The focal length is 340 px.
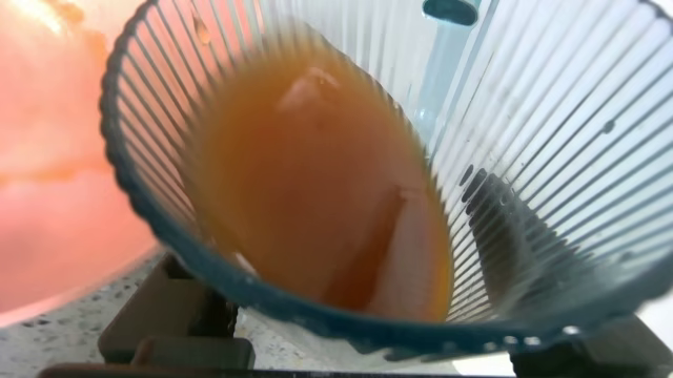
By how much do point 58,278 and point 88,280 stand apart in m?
0.011

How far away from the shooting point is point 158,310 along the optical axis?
0.073 m

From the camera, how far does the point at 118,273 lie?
0.087 m

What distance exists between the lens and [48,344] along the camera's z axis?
0.128m

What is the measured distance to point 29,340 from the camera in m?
0.124

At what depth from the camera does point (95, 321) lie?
0.140 metres

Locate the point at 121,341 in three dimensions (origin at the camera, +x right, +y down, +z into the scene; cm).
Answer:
(-4.1, 2.9, 6.6)

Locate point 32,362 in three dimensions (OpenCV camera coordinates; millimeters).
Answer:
(-110, 62, 124)

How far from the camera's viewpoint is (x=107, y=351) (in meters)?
0.065

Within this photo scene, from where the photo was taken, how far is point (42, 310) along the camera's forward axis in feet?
0.249

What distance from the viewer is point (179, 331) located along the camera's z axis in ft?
0.226

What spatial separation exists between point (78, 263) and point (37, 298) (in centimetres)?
1.6
